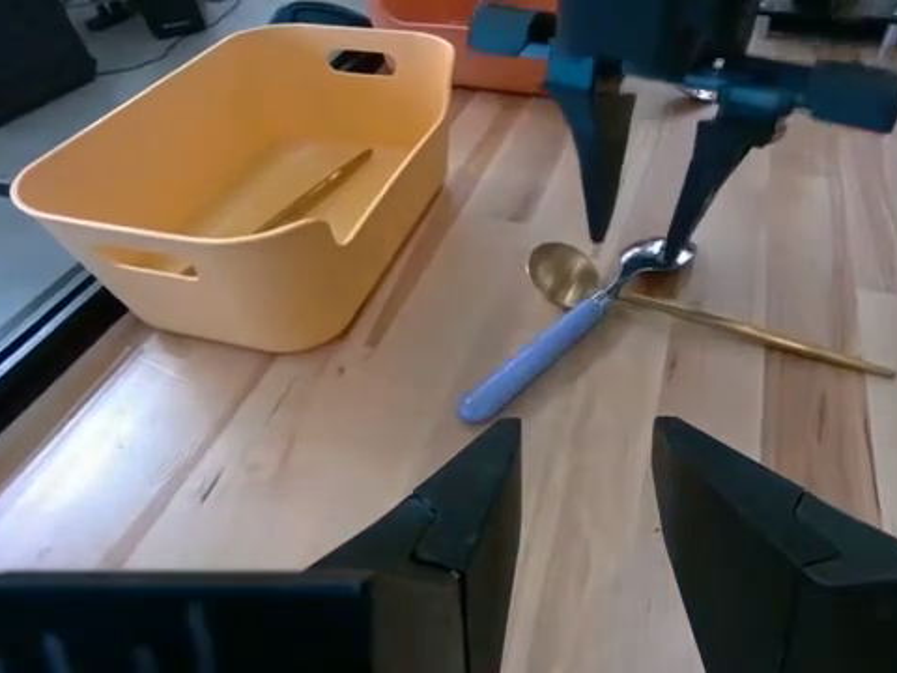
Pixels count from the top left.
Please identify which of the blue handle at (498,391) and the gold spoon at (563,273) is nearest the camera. blue handle
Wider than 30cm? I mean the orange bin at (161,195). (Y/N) N
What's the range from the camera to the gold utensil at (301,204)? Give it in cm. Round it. 36
